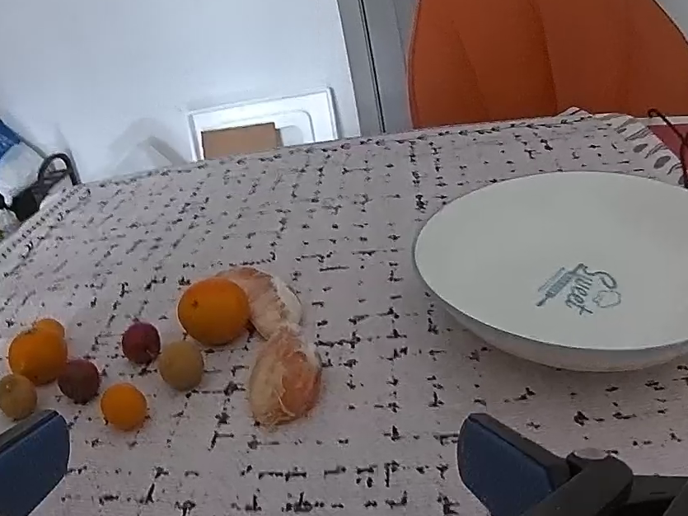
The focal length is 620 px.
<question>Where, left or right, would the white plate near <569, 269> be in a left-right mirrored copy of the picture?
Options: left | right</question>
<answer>left</answer>
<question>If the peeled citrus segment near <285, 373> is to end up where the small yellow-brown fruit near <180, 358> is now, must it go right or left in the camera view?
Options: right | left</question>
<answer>left</answer>
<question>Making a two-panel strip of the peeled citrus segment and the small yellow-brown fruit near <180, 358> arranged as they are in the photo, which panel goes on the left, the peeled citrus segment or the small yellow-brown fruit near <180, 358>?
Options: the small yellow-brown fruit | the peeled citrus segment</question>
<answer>the small yellow-brown fruit</answer>
